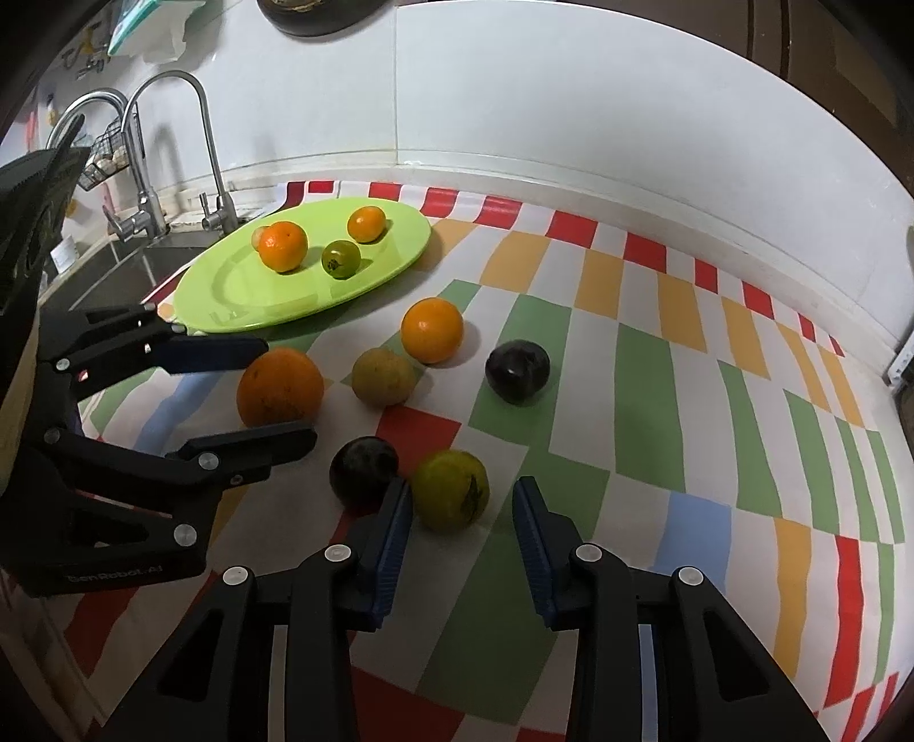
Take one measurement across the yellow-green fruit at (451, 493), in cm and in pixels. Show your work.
True size ≈ 2.7 cm
Edge pixels: (443, 451), (458, 530)
Size in pixels = √((458 - 443)² + (530 - 451)²) = 80 px
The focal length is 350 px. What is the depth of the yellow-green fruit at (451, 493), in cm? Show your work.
Depth = focal length × true size / size in pixels = 350 × 2.7 / 80 = 11.8 cm
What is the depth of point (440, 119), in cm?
28.1
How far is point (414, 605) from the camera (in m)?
0.10
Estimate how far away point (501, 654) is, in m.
0.09
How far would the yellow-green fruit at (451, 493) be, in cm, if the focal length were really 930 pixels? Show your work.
Depth = focal length × true size / size in pixels = 930 × 2.7 / 80 = 31.4 cm
